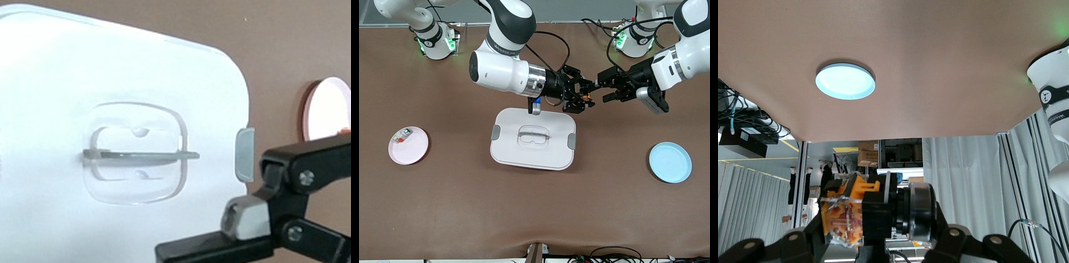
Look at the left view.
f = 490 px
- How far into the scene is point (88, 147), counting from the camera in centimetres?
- 43.5 centimetres.
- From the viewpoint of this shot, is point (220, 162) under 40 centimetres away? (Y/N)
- N.
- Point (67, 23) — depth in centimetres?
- 42.4 centimetres.
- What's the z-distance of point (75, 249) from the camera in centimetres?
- 42.1 centimetres.
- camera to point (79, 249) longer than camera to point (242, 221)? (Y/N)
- Y.
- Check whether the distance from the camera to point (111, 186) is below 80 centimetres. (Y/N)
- Y.
